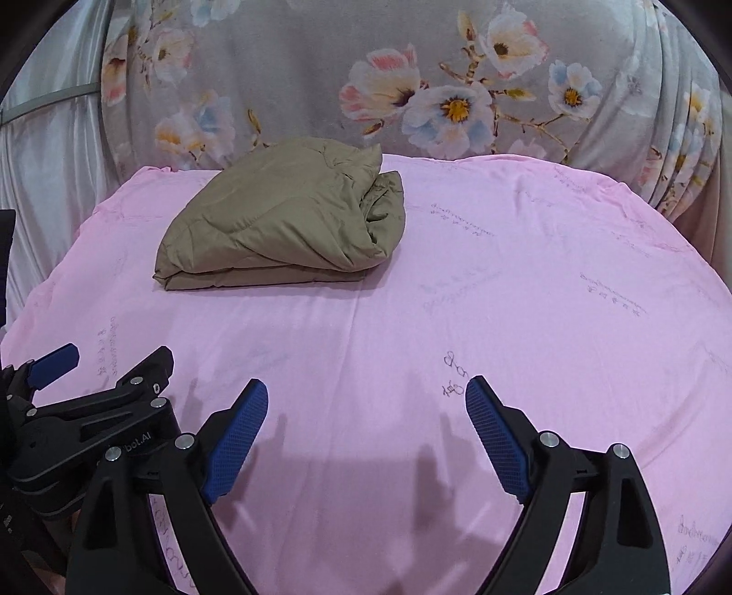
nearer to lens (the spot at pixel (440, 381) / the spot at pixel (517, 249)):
The spot at pixel (440, 381)
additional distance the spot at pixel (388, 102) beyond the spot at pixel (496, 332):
301 mm
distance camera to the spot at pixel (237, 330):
213 mm
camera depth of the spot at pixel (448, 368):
179 mm
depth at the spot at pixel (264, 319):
222 mm
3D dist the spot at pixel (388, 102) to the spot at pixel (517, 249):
449 mm
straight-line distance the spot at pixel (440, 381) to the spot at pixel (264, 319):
145 mm
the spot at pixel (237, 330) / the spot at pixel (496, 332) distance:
205 mm
